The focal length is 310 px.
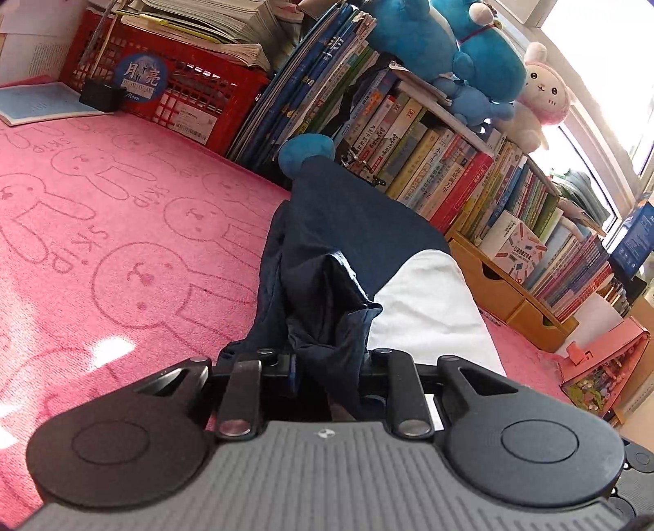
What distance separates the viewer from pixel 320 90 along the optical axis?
37.2 cm

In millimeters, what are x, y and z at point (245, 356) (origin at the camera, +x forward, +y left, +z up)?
(96, 27, -30)

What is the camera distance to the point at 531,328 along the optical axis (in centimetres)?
56.8

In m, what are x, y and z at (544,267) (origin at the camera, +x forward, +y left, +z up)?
(0.542, -0.474, -0.005)

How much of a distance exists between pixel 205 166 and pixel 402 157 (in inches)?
11.98

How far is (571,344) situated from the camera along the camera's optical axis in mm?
521

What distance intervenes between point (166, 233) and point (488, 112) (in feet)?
1.645

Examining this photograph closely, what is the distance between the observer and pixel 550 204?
0.525 m

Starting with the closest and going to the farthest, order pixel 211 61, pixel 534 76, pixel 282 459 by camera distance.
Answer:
pixel 282 459 → pixel 211 61 → pixel 534 76

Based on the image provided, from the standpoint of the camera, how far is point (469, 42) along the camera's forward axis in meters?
0.368

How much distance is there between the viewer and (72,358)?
9.5 centimetres

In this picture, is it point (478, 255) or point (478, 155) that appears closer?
point (478, 155)

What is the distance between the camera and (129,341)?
0.123 meters

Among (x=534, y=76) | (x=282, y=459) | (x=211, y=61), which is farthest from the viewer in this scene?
(x=534, y=76)

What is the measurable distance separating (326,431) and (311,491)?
0.017m

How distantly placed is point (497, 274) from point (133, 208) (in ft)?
1.867

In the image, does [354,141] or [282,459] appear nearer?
[282,459]

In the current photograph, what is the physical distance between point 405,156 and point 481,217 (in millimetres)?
207

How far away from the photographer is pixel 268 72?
0.346 m

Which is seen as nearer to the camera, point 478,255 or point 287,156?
point 287,156

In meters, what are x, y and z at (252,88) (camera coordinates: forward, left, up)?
(0.349, 0.097, 0.234)

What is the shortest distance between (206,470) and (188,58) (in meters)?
0.455

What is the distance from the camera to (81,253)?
0.454ft
